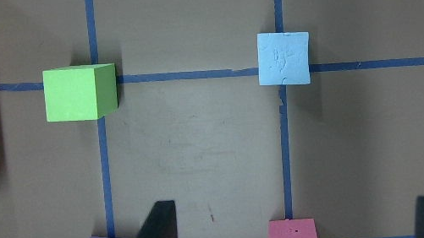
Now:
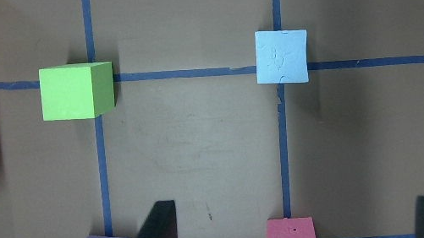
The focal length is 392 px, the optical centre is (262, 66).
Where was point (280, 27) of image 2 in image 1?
[282, 29]
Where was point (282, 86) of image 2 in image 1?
[284, 88]
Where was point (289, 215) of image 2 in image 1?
[291, 216]
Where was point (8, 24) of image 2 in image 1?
[12, 25]
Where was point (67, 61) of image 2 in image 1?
[70, 62]
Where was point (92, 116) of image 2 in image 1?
[95, 117]
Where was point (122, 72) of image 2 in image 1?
[125, 73]
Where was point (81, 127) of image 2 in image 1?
[84, 128]
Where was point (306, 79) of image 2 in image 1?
[308, 81]
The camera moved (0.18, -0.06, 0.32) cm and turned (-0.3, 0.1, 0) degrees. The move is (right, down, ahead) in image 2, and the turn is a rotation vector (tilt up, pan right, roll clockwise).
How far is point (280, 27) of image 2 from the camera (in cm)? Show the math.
Match in image 1: (282, 29)
Lens distortion: small
Without the rotation = (282, 29) rotated by (0.3, -0.1, 0) degrees = (281, 27)
Parallax in x = 281 - 280 = 1 px, too small to triangulate
Depth by eye ≈ 49.7 cm
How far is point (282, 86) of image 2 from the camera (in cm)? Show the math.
Match in image 1: (284, 88)
Lens distortion: small
Without the rotation = (284, 88) rotated by (0.3, -0.1, 0) degrees = (283, 86)
Parallax in x = 283 - 282 = 1 px, too small to triangulate
Depth by eye ≈ 50.4 cm
